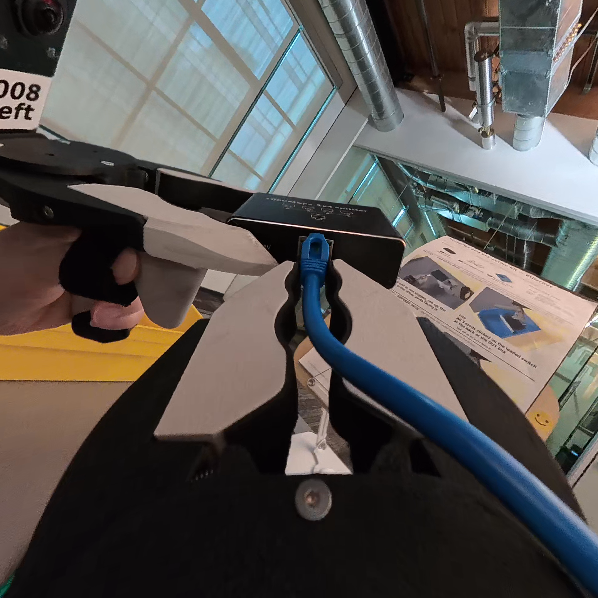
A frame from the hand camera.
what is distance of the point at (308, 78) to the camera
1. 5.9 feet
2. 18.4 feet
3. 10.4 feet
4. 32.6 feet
3

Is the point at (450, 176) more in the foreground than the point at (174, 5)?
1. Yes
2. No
2

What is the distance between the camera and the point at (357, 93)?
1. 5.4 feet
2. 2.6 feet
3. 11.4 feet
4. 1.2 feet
3

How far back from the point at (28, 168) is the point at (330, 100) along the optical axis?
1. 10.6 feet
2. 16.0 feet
1

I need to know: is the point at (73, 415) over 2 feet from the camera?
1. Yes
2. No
2

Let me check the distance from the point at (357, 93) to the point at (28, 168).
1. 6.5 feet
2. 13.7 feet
2

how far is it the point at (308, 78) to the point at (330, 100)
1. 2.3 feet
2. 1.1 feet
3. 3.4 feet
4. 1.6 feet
2

